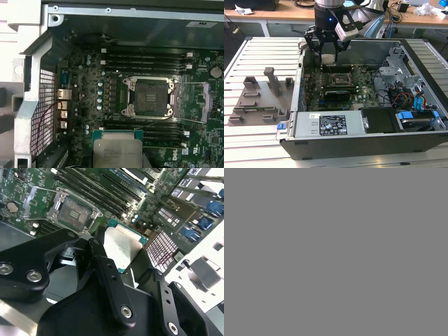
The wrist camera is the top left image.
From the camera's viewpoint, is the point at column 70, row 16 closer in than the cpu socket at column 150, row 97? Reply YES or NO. YES
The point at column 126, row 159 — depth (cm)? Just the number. 14.3
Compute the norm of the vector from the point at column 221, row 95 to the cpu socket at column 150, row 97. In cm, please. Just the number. 13.3
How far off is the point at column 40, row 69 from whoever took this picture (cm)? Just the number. 17.8
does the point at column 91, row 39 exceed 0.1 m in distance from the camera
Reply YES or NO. YES
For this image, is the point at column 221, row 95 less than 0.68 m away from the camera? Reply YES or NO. YES
